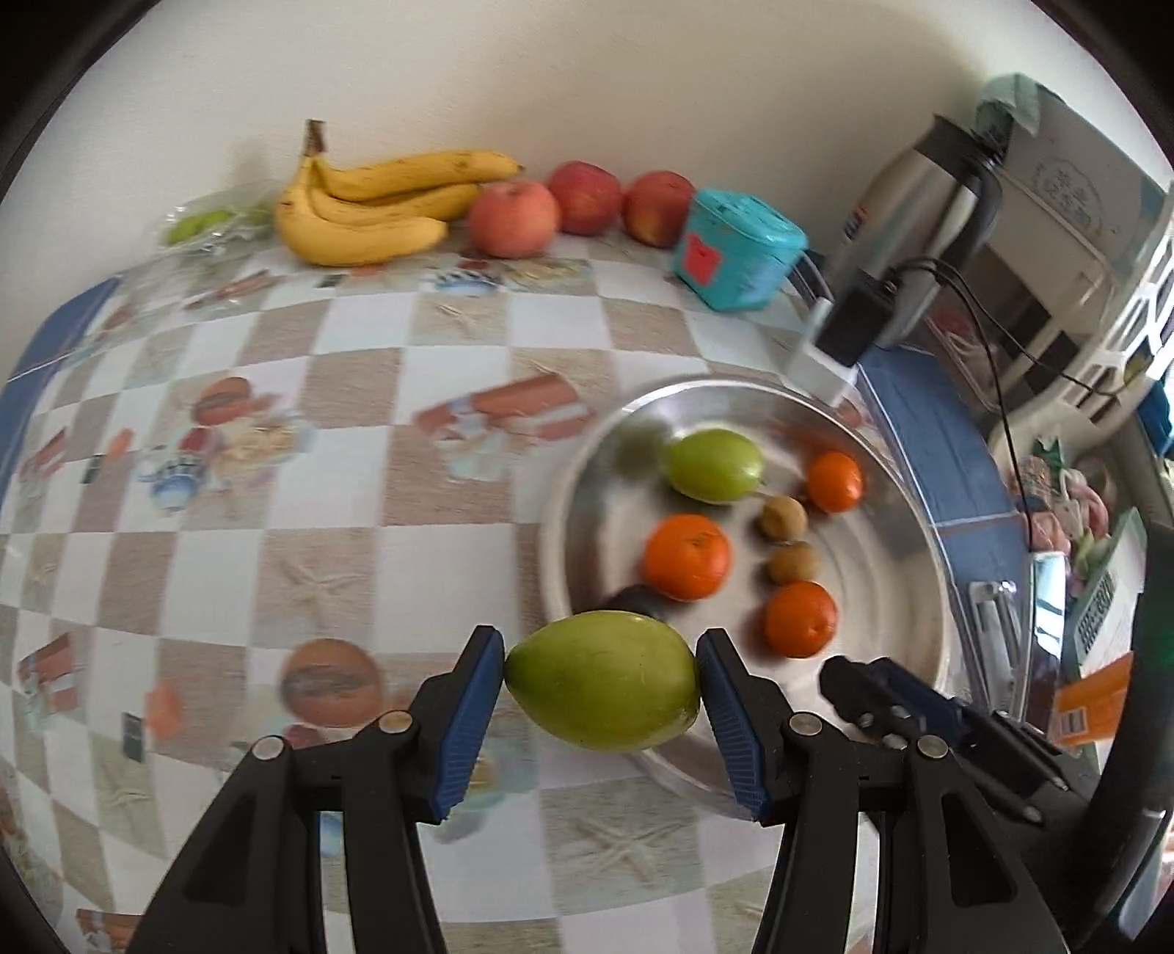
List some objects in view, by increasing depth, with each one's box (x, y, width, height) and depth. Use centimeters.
1. dark purple fruit: [598, 584, 70, 38], 18.6 cm
2. brown longan: [767, 541, 53, 45], 20.8 cm
3. brown longan: [758, 496, 50, 46], 22.3 cm
4. round metal tray: [539, 376, 410, 439], 23.6 cm
5. yellow banana bunch: [274, 148, 174, 119], 26.1 cm
6. red apple: [467, 180, 93, 78], 28.1 cm
7. teal plastic box: [674, 189, 134, 123], 28.2 cm
8. yellow banana bunch: [307, 120, 214, 82], 28.2 cm
9. yellow banana bunch: [309, 183, 171, 42], 30.2 cm
10. red apple: [547, 161, 76, 75], 31.9 cm
11. red apple: [622, 170, 74, 78], 33.3 cm

